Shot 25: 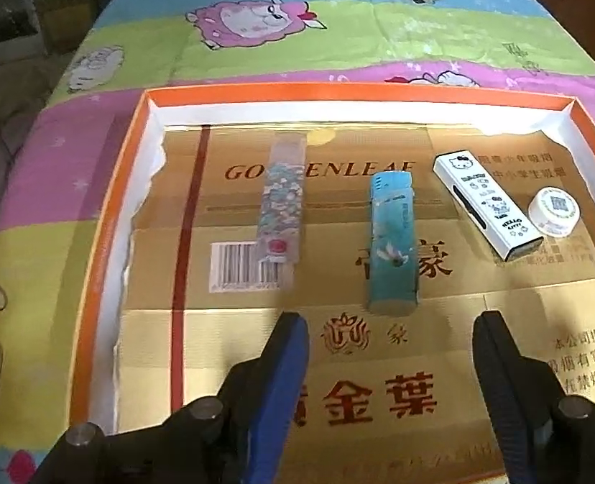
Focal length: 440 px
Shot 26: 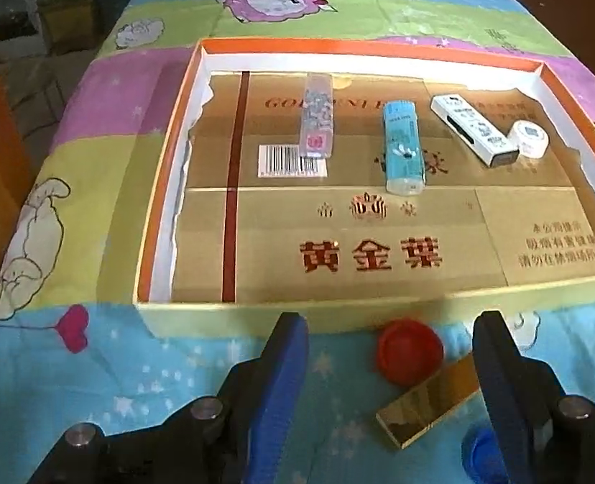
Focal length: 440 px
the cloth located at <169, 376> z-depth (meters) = 0.191
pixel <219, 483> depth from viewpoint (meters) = 0.069
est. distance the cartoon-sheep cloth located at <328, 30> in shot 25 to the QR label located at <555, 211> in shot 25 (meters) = 0.258
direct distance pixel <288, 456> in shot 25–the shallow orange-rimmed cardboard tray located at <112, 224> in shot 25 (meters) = 0.137
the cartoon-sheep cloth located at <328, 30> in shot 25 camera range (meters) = 0.364
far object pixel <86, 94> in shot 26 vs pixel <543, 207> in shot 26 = pixel <86, 94> in shot 26
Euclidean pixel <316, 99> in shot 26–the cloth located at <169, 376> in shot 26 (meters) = 0.192
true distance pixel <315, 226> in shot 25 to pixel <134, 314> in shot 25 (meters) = 0.103
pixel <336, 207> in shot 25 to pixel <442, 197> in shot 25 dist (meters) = 0.062
